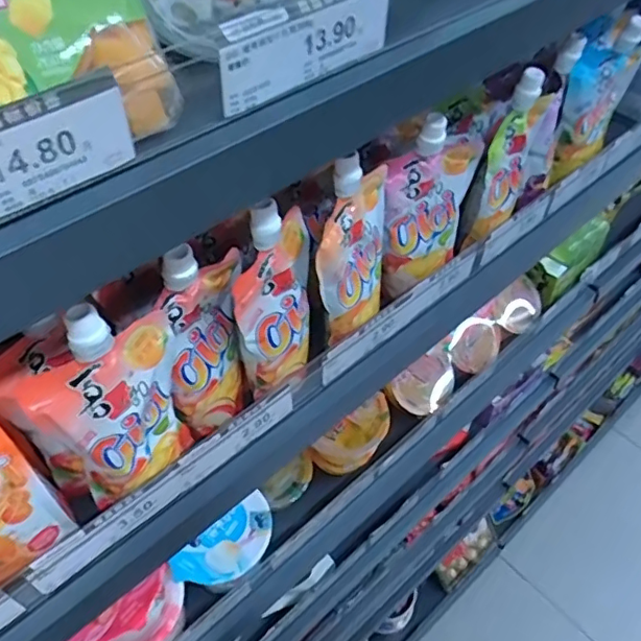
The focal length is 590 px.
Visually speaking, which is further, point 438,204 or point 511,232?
point 511,232

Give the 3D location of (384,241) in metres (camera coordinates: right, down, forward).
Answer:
(0.051, -0.062, 0.470)

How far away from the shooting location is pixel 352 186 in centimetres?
39.2

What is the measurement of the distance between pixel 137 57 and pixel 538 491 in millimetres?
1707

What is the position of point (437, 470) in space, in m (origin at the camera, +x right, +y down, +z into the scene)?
(0.184, 0.235, 0.928)

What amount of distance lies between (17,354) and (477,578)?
1556 mm

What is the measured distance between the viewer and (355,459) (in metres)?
0.642

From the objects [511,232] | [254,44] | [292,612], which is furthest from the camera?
[292,612]

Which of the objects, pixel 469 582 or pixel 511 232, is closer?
pixel 511 232

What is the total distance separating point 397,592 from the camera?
1298 millimetres

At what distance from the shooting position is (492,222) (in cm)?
53.1

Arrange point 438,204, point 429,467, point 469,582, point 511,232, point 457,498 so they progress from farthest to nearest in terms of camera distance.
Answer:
point 469,582, point 457,498, point 429,467, point 511,232, point 438,204

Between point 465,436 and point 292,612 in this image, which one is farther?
point 465,436

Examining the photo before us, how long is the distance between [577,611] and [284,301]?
203.0 cm

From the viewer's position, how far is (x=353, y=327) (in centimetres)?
46.0

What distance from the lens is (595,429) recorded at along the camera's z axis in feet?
5.868

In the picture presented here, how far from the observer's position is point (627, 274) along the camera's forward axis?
1.102 meters

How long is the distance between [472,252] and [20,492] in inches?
15.57

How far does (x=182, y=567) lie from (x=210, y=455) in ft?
0.676

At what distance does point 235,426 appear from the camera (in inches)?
16.22

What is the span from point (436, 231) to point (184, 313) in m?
0.225

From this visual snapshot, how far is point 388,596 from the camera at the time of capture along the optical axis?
1267 millimetres

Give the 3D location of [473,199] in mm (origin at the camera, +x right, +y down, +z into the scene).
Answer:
(130, -102, 503)
